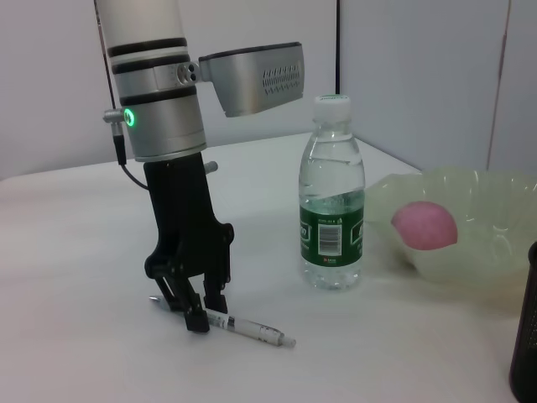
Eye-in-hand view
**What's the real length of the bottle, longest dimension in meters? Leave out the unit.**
0.182

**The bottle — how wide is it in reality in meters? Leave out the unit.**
0.058

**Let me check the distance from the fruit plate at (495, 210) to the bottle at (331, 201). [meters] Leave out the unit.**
0.241

